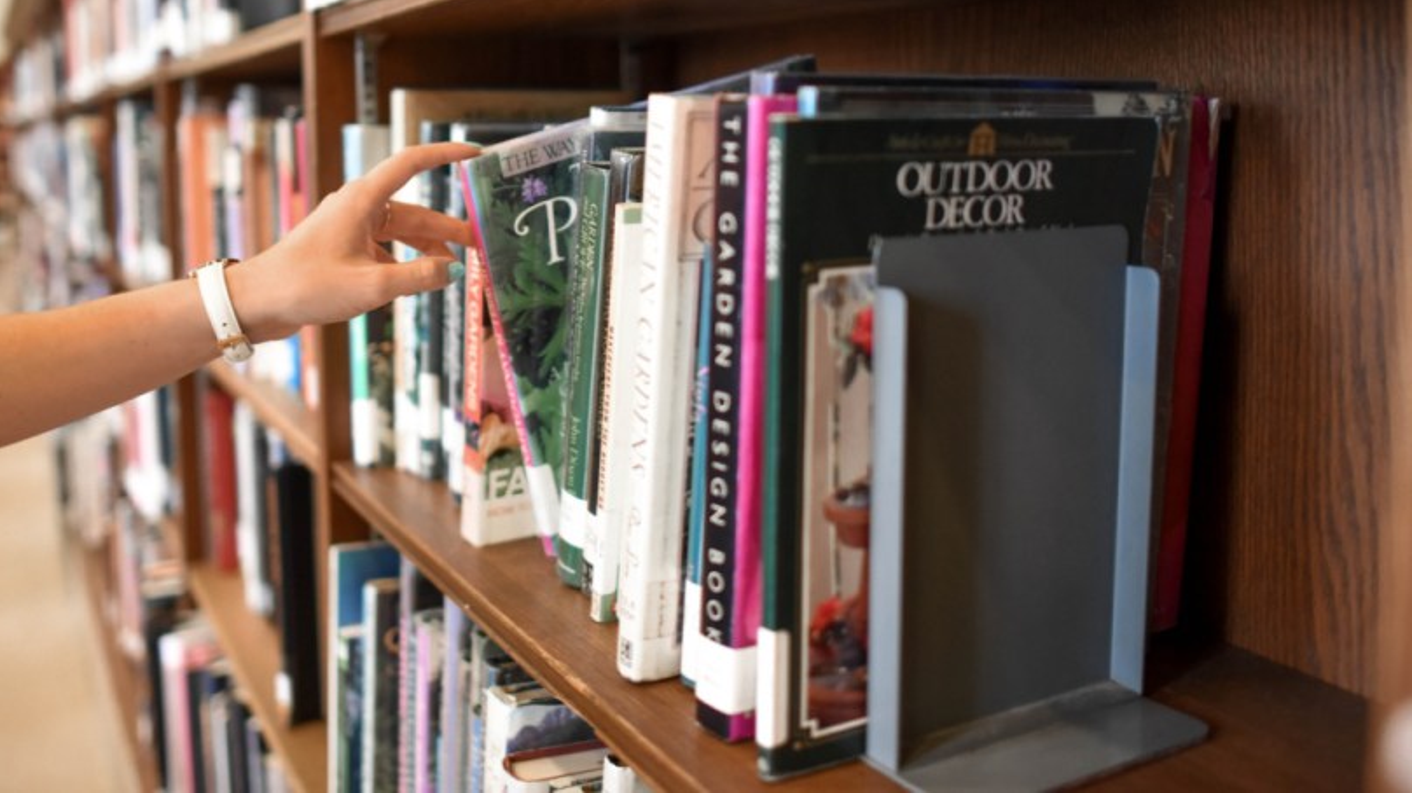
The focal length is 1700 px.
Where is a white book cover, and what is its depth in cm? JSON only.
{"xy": [663, 383], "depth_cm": 79.5}
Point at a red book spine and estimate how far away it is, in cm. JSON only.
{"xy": [1189, 365], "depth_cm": 83.8}
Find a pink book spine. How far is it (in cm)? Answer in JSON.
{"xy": [754, 362], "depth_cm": 71.0}
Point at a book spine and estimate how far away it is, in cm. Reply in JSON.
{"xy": [724, 455], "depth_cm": 73.7}
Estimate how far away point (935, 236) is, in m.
0.712
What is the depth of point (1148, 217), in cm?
79.4
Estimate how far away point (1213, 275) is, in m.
0.864
